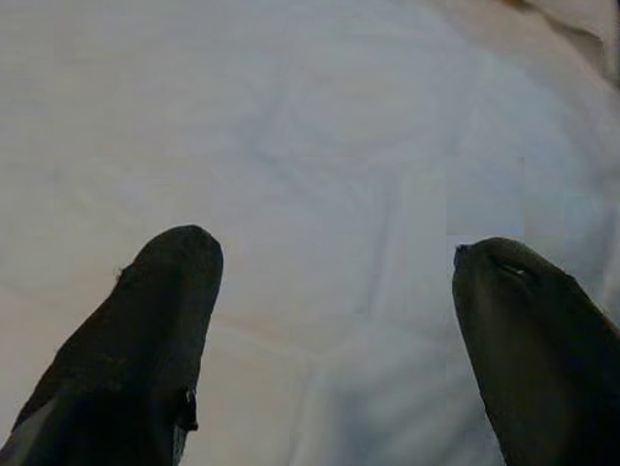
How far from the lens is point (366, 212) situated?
292 millimetres

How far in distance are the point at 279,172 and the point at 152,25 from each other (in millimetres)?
206

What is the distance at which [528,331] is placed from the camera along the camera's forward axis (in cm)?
7.5

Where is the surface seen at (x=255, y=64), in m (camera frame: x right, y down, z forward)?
(-0.040, -0.124, 0.368)

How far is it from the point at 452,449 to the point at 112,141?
0.293 metres

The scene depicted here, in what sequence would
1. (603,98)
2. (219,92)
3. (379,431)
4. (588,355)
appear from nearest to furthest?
(588,355)
(379,431)
(603,98)
(219,92)

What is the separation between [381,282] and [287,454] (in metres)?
0.099

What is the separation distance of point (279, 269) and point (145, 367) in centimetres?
21.9

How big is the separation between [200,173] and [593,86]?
0.252 metres

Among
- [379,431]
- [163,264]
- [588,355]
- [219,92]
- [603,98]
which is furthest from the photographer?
[219,92]

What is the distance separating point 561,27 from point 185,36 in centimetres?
27.5

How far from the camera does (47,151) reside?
0.359 metres

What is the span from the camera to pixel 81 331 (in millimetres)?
71

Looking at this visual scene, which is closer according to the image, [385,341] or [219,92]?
[385,341]

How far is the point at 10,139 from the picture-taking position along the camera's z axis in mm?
374

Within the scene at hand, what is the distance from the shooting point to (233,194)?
312mm

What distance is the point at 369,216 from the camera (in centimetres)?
29.1

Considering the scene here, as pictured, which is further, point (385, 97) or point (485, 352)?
point (385, 97)

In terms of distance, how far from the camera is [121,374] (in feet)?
0.202

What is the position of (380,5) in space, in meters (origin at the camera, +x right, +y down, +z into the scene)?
(0.053, -0.172, 0.379)

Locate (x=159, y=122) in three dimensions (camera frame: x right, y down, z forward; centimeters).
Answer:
(-10.7, -7.9, 35.4)

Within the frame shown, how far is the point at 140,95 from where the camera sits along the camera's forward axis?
373mm

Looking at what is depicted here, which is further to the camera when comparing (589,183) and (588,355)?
(589,183)
